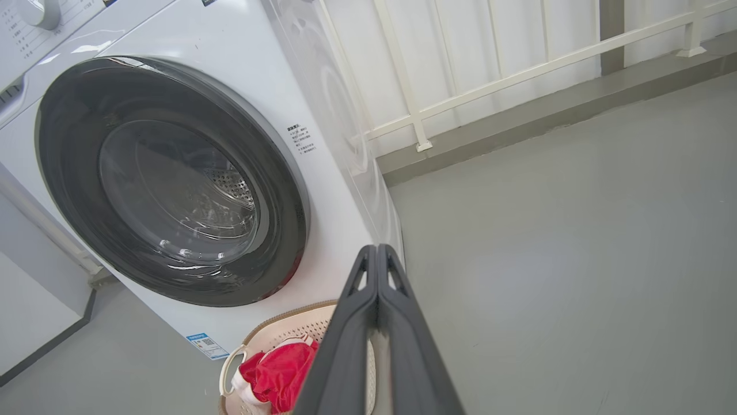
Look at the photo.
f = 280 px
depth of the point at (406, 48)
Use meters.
~1.264 meters
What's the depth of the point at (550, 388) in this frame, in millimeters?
~475 millimeters
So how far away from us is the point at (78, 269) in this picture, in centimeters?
~174.3 centimeters
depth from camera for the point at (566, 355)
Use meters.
~0.504 meters
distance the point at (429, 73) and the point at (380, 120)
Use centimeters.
~31.1 centimeters
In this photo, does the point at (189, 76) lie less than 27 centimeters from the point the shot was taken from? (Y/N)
N
